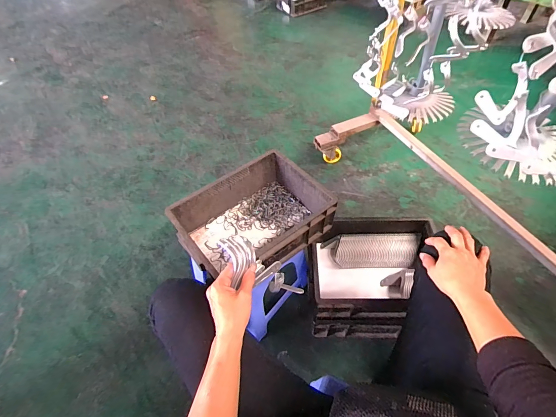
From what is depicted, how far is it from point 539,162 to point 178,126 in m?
1.464

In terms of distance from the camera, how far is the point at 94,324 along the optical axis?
0.952m

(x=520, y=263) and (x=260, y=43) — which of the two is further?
(x=260, y=43)

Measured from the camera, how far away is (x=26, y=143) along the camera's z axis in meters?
1.412

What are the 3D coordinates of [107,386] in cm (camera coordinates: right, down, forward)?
(-45.9, 47.8, 84.0)

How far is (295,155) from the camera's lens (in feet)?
4.708

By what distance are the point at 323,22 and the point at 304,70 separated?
0.742 m

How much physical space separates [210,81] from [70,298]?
133.0 centimetres

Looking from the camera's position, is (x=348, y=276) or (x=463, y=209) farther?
(x=463, y=209)

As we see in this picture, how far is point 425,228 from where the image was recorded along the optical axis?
87.1 centimetres

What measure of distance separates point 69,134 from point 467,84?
6.930ft

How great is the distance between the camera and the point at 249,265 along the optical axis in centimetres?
50.1

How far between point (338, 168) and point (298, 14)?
1.652 meters

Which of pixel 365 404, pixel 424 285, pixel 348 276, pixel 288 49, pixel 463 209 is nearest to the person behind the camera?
pixel 365 404

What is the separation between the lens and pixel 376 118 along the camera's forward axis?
1.280 meters

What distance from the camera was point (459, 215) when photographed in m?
1.188

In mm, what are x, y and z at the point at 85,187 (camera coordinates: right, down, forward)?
(-792, -87, 1289)

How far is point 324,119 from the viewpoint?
5.185 ft

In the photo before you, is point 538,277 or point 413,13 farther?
point 538,277

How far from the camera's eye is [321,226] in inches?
30.41

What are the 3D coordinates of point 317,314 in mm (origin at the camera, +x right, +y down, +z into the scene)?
(104, 279, 825)

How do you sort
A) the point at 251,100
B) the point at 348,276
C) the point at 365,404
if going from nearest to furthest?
the point at 365,404 → the point at 348,276 → the point at 251,100

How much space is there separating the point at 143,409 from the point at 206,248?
0.425 metres
